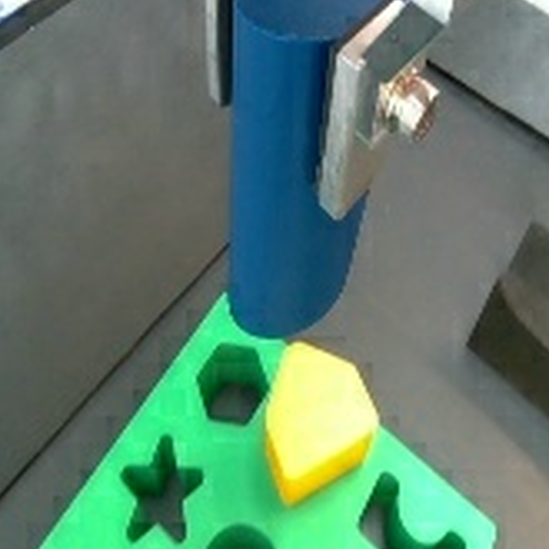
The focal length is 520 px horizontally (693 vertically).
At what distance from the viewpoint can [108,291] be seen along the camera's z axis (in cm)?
43.5

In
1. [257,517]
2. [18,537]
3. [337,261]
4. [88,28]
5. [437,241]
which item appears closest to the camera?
[337,261]

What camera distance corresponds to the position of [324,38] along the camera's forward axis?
0.383 ft

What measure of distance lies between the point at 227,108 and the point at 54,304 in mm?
207

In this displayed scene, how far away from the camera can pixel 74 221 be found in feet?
1.367

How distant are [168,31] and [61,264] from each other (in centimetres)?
18.0

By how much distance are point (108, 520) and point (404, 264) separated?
30.9 cm

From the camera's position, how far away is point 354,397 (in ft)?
1.083

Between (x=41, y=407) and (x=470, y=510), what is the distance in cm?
32.0

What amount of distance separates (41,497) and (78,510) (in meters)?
0.072

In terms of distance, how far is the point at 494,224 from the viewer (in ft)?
1.721

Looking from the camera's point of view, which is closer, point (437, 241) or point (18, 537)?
point (18, 537)

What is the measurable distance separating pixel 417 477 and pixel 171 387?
0.179m

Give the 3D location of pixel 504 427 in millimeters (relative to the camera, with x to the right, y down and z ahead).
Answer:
(185, 92, 432)

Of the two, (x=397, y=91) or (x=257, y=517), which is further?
(x=257, y=517)

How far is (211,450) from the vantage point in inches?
14.39

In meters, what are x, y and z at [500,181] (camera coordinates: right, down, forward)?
(0.238, -0.074, 0.551)

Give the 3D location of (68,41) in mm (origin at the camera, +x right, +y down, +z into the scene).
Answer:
(-167, -141, 407)

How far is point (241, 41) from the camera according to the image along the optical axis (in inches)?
4.98

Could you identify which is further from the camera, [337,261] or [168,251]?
[168,251]

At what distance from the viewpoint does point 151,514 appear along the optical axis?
0.390 meters

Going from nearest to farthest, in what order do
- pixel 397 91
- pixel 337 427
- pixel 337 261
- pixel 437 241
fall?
pixel 397 91 < pixel 337 261 < pixel 337 427 < pixel 437 241

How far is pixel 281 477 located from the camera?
12.62 inches
